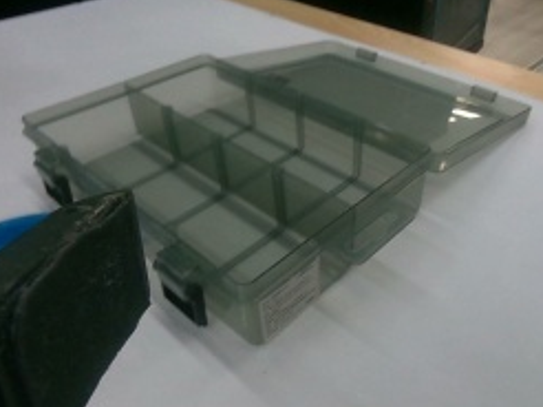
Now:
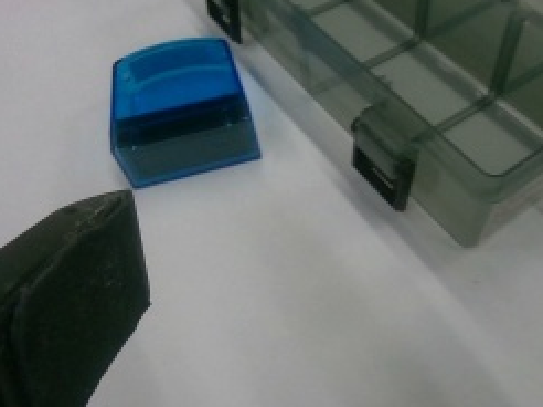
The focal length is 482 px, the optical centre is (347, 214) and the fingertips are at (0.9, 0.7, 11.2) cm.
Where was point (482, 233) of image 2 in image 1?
[263, 331]
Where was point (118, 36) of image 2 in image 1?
out of view
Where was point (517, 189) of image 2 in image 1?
[274, 290]
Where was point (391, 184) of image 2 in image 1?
[186, 306]
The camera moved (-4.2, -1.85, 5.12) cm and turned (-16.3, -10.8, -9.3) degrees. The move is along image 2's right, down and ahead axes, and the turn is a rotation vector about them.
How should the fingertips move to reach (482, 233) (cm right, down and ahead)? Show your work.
Same point in image 1: (263, 331)
Lens distortion: small
Corrected for the turn = (263, 331) rotated by (16.3, 10.8, 9.3) degrees = (350, 184)
Parallax in x = 350 − 482 = -132 px
Pixels from centre = 350 − 347 = 3 px
Depth = (focal length × move right − pixels from centre × move ahead) / parallax = (482 × (-4.2) − 3 × 5.12) / (-132) = (-2024.4 − 15.36) / (-132) = -2039.76 / (-132) = 15.5 cm
Right of the camera = (x − centre x) × depth / focal length = (482 − 347) × 15.5 / 482 = 4.3 cm
Down from the camera = (y − centre y) × depth / focal length = (233 − 214) × 15.5 / 482 = 0.6 cm
Offset = (right, down, depth) − fingertips = (4.3, 0.6, 15.5) − (0.9, 0.7, 11.2) = (3.4, -0.1, 4.3) cm
Between the fingers? no
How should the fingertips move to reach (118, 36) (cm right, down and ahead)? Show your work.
Same point in image 1: out of view, so can't triangulate
Depth ≈ 23.3 cm
Right of the camera ≈ -11.2 cm
Down from the camera ≈ -8.7 cm
Offset = (right, down, depth) − fingertips = (-11.2, -8.7, 23.3) − (0.9, 0.7, 11.2) = (-12.1, -9.4, 12.1) cm
Between the fingers? no
